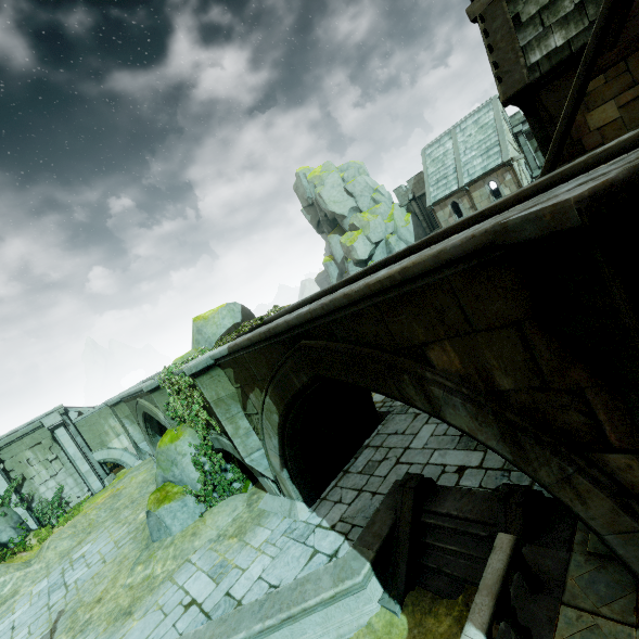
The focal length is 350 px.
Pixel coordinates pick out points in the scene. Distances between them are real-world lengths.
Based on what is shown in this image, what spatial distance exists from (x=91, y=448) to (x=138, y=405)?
385 inches

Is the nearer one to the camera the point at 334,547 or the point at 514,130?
the point at 334,547

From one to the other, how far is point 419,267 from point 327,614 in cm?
715

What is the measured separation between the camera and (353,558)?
23.6 ft

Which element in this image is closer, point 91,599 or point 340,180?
point 91,599

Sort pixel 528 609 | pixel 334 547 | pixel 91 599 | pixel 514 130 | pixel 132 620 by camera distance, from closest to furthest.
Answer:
pixel 528 609, pixel 334 547, pixel 132 620, pixel 91 599, pixel 514 130

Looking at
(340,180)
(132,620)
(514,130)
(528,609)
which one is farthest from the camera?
(340,180)

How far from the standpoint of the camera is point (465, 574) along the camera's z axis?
6258 millimetres

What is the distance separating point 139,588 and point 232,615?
4777mm

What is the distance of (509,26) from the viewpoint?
9450 mm

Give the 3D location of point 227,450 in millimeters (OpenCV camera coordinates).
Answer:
(-3117, 4442, 11904)

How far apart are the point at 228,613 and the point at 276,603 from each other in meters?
1.29

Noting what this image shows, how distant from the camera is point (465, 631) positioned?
13.4 feet

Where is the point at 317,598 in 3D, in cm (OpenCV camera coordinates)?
(-4, 538, 677)

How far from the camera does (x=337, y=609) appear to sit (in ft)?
22.7

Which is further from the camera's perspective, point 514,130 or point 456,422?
point 514,130

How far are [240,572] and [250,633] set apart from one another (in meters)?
1.92

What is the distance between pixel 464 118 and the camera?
34426mm

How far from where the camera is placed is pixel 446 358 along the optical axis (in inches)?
181

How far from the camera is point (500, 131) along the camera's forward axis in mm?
31003

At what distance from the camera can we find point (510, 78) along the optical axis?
9.37m

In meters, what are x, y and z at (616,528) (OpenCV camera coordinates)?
(3.41, 2.39, 3.93)

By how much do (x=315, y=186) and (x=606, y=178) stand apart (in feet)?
155
